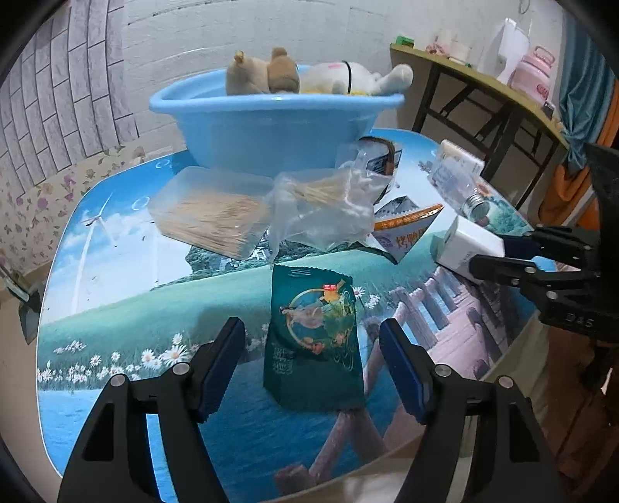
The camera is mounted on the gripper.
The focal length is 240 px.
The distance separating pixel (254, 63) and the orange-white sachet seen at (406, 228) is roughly fourteen centimetres.
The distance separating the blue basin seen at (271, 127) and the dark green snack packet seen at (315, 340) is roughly thirteen centimetres.
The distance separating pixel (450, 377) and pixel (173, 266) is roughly seventeen centimetres.
